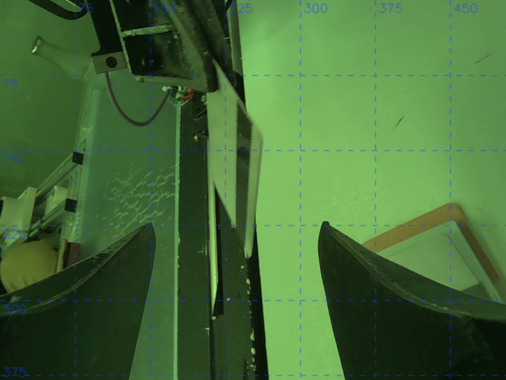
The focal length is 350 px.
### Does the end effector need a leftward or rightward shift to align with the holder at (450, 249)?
right

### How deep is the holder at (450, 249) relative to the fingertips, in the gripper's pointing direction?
1.3 inches

